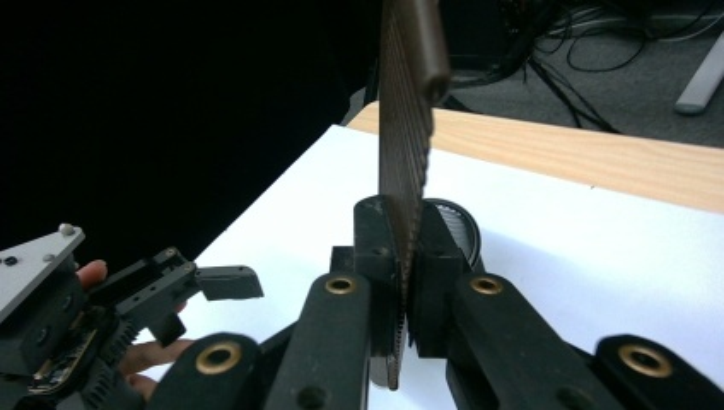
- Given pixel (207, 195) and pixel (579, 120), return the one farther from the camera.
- pixel (579, 120)
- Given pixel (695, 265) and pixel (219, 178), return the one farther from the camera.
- pixel (219, 178)
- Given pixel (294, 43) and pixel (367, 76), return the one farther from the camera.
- pixel (367, 76)
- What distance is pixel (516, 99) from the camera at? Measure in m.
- Looks like 1.48 m.
